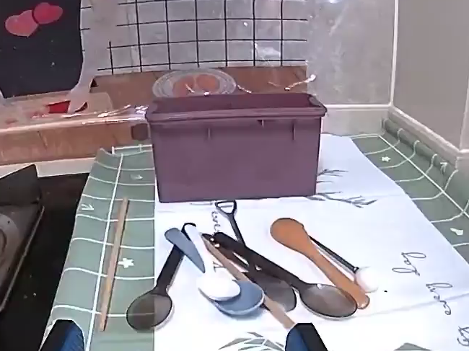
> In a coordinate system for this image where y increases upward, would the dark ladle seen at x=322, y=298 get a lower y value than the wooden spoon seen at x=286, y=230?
Yes
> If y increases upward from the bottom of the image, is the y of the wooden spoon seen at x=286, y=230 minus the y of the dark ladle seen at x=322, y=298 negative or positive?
Positive
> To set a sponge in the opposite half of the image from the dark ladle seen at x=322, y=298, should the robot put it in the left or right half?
Left
